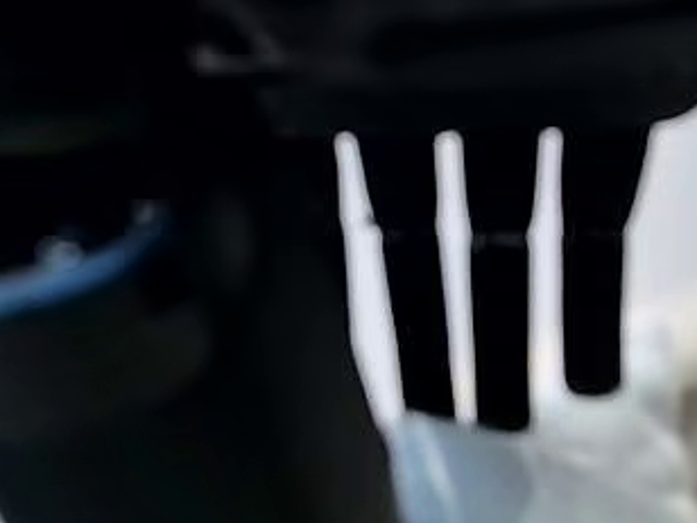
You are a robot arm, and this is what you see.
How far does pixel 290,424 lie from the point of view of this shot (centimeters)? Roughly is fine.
Roughly 7 cm from the viewpoint.

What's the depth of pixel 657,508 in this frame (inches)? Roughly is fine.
Pixel 657,508 sits about 6 in away.

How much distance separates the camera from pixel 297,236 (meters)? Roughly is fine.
0.07 m.

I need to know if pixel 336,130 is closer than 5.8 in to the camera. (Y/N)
Y.

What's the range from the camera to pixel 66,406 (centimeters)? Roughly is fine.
Pixel 66,406 sits about 6 cm away.

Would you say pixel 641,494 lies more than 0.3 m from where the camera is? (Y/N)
N.

